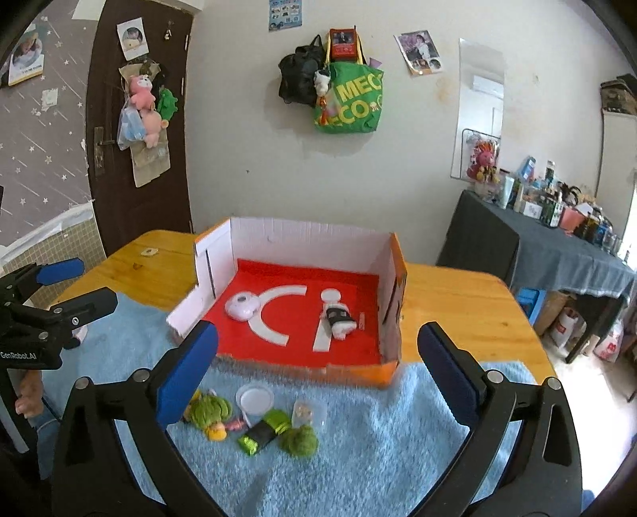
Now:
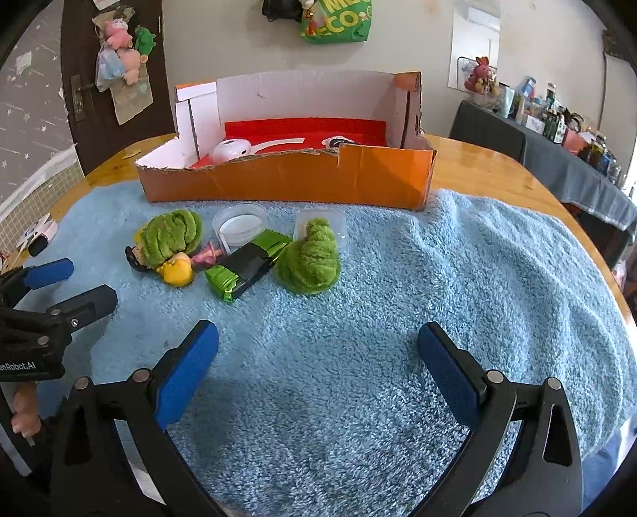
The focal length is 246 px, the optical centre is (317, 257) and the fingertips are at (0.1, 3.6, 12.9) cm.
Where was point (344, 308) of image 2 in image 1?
[318, 466]
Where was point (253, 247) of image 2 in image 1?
[265, 424]
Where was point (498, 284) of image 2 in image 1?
[425, 450]
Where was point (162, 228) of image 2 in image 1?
[205, 410]
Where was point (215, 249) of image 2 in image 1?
[240, 419]
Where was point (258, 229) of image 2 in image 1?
[267, 403]
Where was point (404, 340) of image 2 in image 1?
[349, 486]
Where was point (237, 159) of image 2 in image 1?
[253, 354]
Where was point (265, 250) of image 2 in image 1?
[273, 428]
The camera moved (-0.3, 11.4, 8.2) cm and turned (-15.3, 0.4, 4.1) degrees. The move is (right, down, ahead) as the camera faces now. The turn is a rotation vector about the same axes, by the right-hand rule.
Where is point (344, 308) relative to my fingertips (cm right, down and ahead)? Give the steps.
Match in image 1: (318, 466)
Lens distortion: too large to triangulate
Depth ≈ 12.5 cm
Right of the camera = (x - centre x) * depth / focal length = (344 - 317) * 12.5 / 246 = 1.4 cm
Down from the camera = (y - centre y) * depth / focal length = (308 - 257) * 12.5 / 246 = 2.6 cm
Offset = (right, down, depth) - fingertips = (1.4, 2.6, 12.5) - (0.1, 3.6, 12.9) = (1.3, -1.0, -0.4) cm
Would closing now pinch that exact spot? maybe
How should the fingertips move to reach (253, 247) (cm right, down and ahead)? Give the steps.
Match in image 1: (265, 424)
Lens distortion: too large to triangulate
Depth ≈ 14.8 cm
Right of the camera = (x - centre x) * depth / focal length = (253 - 317) * 14.8 / 246 = -3.9 cm
Down from the camera = (y - centre y) * depth / focal length = (247 - 257) * 14.8 / 246 = -0.6 cm
Offset = (right, down, depth) - fingertips = (-3.9, -0.6, 14.8) - (0.1, 3.6, 12.9) = (-4.0, -4.2, 1.9) cm
Would closing now pinch that exact spot? no
